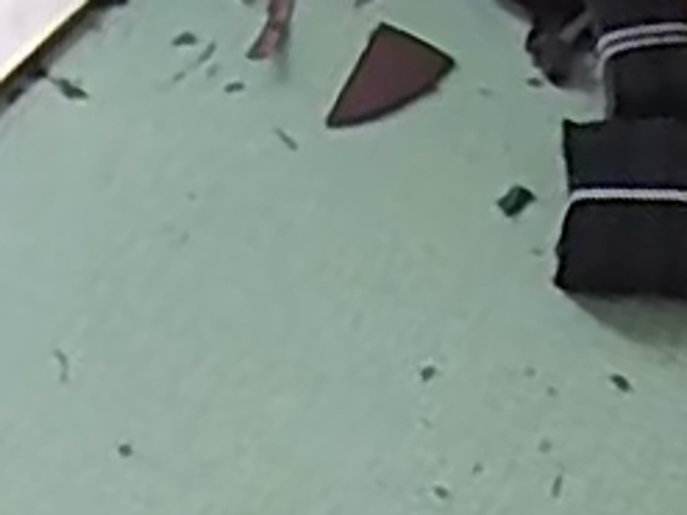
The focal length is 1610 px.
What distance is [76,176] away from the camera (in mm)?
654

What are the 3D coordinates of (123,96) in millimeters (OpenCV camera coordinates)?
(-89, -66, 673)

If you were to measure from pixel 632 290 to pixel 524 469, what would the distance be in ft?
0.253

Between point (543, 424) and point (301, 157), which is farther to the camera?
point (301, 157)

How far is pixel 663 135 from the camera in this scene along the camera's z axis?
0.600 metres

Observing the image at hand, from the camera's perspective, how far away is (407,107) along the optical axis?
0.649 meters

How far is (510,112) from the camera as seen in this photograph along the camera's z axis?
0.639 meters

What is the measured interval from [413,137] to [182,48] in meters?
0.108

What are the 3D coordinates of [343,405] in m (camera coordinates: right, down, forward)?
(0.000, 0.053, 0.587)

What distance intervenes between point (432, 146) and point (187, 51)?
11.5 centimetres

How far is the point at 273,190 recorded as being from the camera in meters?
0.638

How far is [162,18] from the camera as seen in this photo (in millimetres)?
688

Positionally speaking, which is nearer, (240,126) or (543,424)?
(543,424)

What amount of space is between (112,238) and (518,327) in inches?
6.39

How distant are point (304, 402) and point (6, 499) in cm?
10.8

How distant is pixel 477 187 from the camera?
2.043 ft

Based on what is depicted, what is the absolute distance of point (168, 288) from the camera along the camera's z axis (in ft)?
2.041

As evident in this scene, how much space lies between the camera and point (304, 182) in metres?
0.639

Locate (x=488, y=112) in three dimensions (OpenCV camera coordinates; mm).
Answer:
(58, -58, 641)

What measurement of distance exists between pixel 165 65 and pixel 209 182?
6.3 centimetres
